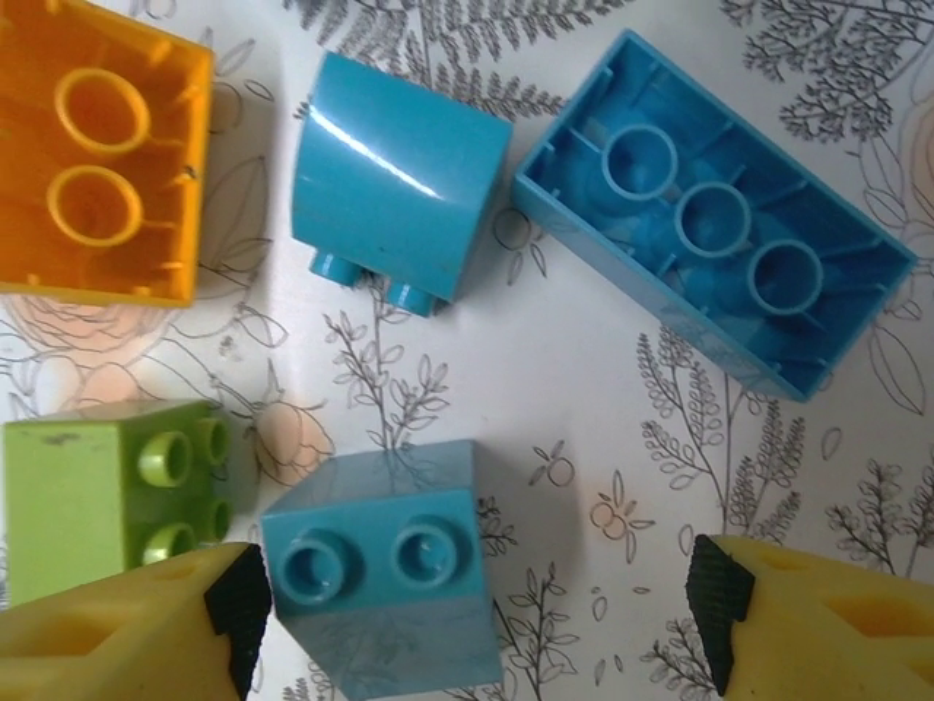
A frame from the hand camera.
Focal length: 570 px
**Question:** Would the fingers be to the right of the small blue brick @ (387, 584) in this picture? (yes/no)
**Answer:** Yes.

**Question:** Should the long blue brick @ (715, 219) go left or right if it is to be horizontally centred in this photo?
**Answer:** Left.

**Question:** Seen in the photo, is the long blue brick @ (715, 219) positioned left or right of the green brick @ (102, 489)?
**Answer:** Right.

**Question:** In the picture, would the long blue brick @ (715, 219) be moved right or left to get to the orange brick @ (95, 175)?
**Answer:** Left.

